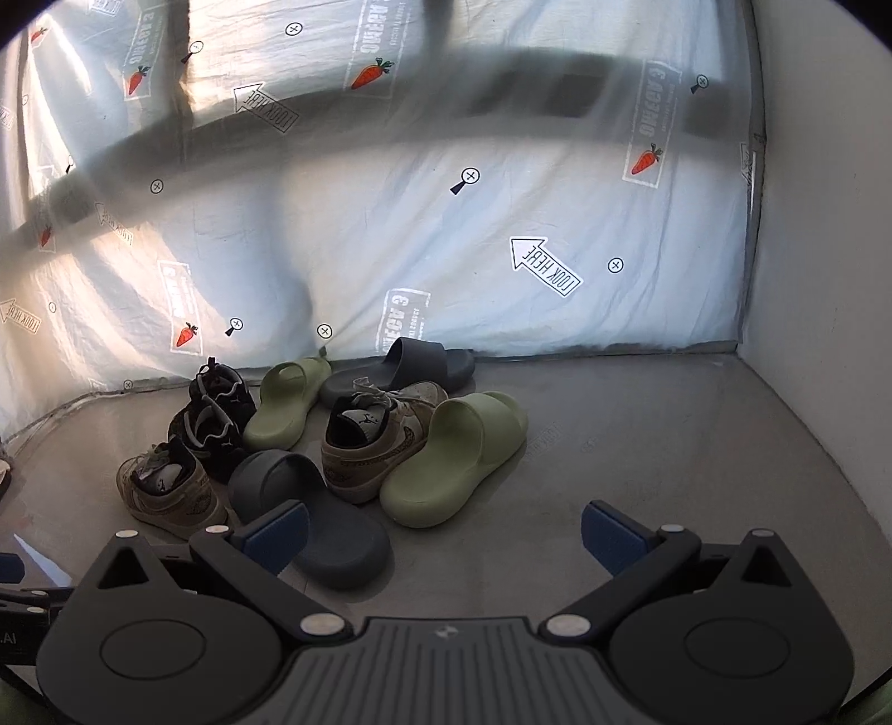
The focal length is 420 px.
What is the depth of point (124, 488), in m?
0.473
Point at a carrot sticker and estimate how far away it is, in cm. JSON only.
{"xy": [382, 66], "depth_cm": 47.5}
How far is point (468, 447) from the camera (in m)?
0.531
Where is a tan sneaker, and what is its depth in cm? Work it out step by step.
Pixel: (376, 429)
Endpoints: (341, 398), (407, 458)
Apparent span = √((407 − 341)² + (458 − 398)²) = 89 px
Real span ≈ 11.8 cm
Depth = focal length × real span / apparent span = 420 × 11.8 / 89 = 55.7 cm
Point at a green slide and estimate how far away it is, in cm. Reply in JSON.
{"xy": [478, 431], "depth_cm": 52.2}
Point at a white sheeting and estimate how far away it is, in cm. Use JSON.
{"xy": [305, 202], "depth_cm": 59.6}
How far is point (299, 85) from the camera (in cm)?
48.7
